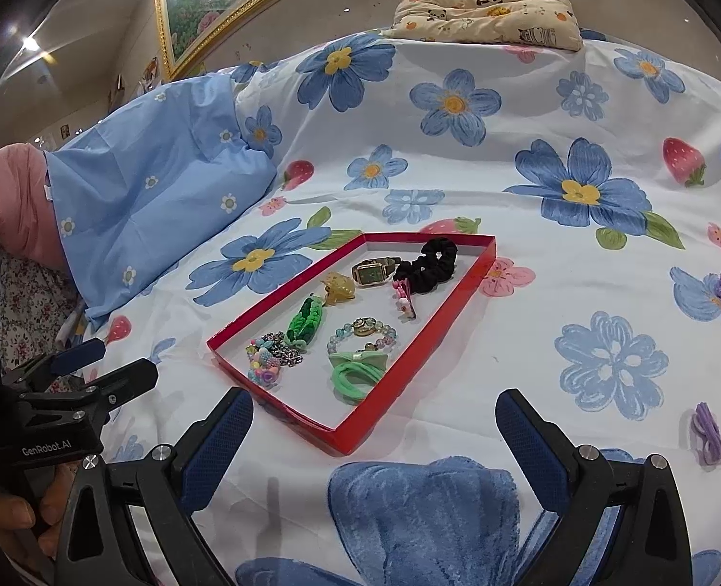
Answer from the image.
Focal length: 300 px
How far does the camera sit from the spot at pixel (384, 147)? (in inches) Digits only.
23.9
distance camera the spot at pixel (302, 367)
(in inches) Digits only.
10.3
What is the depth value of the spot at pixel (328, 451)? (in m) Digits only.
0.166
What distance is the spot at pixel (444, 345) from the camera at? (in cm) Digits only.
23.8
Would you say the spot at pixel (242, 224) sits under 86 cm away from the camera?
yes
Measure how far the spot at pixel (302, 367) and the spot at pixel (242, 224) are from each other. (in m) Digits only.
0.541
